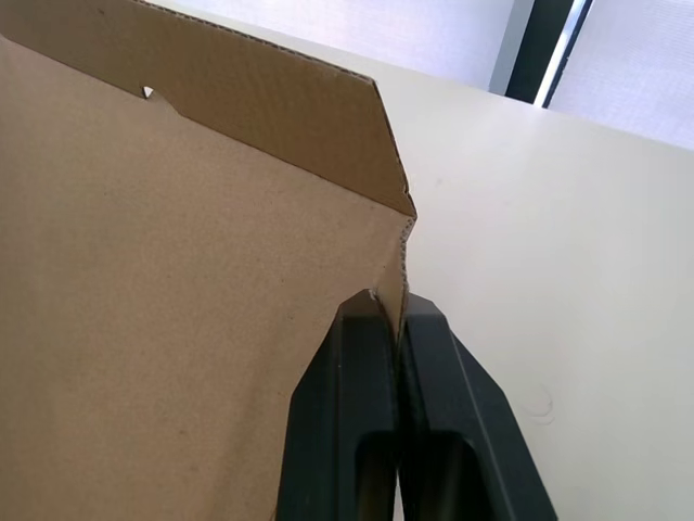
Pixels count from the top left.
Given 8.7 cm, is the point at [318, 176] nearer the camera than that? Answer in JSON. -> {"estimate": false}
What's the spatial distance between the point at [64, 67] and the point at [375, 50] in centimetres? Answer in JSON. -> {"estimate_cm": 54.4}
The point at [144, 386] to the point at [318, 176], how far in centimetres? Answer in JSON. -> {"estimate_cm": 7.5}
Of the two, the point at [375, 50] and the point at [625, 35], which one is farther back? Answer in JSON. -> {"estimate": "point at [375, 50]"}
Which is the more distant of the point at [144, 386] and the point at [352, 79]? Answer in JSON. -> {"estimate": "point at [144, 386]"}
